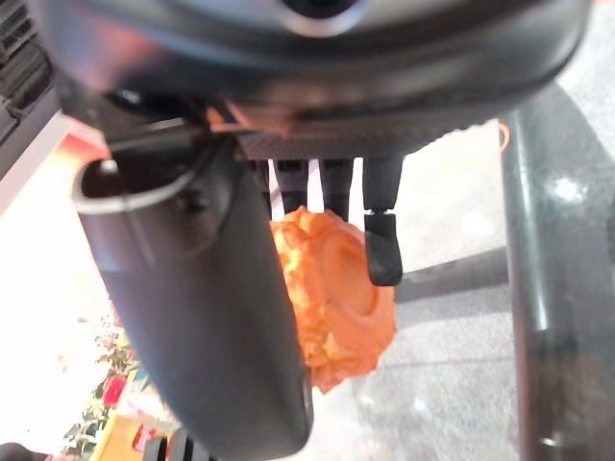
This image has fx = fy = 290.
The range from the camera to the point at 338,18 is four centimetres.
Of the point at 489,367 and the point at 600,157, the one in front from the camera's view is the point at 600,157.
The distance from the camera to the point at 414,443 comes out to fifty-four centimetres.
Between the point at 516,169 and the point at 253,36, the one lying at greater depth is the point at 516,169.
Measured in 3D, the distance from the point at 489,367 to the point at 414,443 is twenty centimetres.
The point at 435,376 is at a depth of fifty-five centimetres.
